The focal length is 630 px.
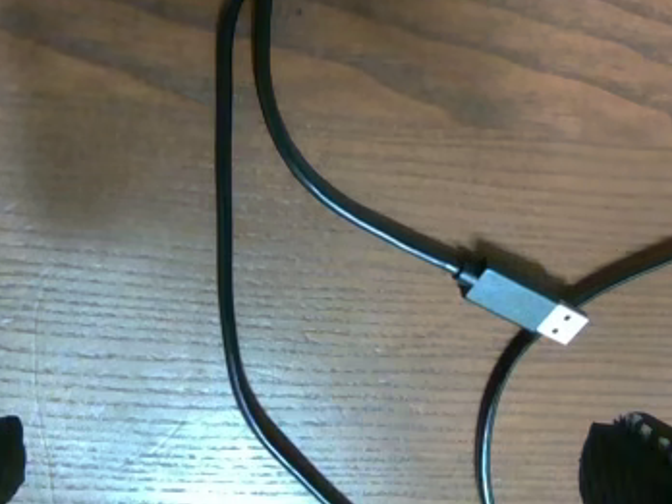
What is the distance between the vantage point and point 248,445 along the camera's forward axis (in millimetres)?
197

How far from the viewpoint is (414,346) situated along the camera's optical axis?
0.204 m

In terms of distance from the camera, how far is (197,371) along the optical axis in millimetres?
188

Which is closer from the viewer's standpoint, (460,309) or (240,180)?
(240,180)

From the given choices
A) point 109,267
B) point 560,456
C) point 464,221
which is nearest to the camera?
point 109,267

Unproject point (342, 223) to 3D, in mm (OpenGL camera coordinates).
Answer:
(2, 9, -191)

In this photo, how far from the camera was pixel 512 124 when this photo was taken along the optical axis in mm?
198

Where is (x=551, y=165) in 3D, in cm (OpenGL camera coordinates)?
(6.9, 2.8, -20.4)

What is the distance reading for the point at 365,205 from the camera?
0.628 feet

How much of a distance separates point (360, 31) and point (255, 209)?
0.198 ft

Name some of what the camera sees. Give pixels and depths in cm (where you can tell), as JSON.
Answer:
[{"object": "rectangular silver metal plug", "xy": [533, 308], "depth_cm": 20.1}, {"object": "slim black cables", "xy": [221, 190]}]

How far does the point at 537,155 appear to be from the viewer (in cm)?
20.2

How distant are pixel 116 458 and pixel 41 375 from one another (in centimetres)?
3.4

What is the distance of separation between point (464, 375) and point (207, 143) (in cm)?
11.2

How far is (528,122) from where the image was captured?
19.9 cm

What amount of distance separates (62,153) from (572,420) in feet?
0.616

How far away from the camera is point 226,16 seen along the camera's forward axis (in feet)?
0.561

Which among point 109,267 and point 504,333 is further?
point 504,333
